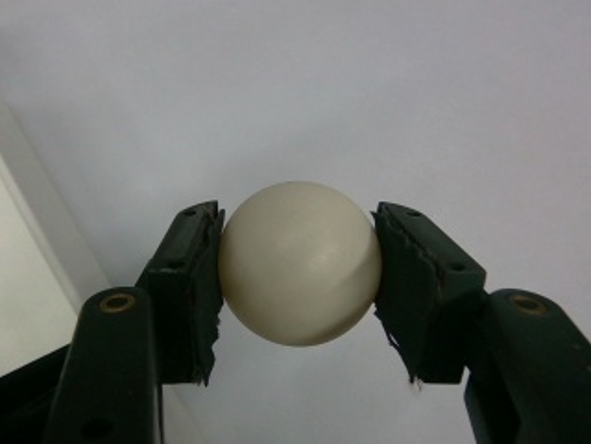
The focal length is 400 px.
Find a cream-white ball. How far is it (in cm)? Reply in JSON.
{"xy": [300, 248], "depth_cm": 7.5}
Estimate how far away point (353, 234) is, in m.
0.08
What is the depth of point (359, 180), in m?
0.23
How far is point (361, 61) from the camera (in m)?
0.27
